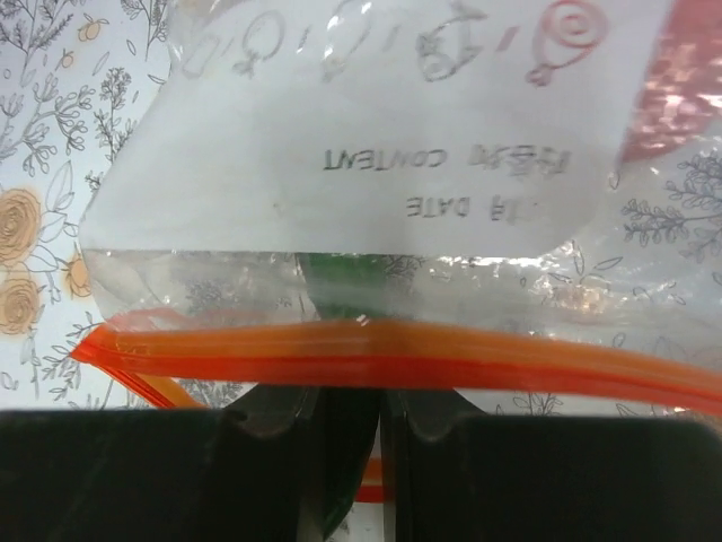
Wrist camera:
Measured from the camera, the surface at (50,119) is 222 millimetres away.
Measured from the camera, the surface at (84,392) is 187 millimetres away.
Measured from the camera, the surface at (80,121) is 216 millimetres away.
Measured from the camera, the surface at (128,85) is 211 millimetres away.
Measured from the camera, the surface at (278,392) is 87 millimetres away.
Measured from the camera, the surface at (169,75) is 205 millimetres away.
